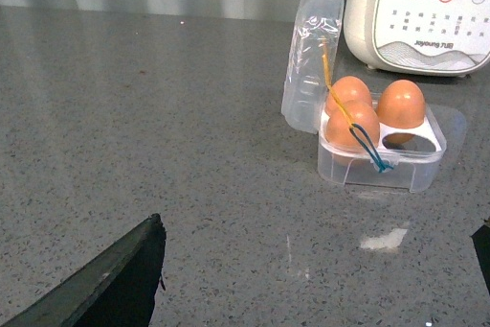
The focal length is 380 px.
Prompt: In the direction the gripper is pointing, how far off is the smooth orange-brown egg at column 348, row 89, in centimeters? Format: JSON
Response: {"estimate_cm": 22.4}

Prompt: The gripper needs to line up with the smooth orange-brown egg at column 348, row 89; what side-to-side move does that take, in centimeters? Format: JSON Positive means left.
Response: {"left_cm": -4.4}

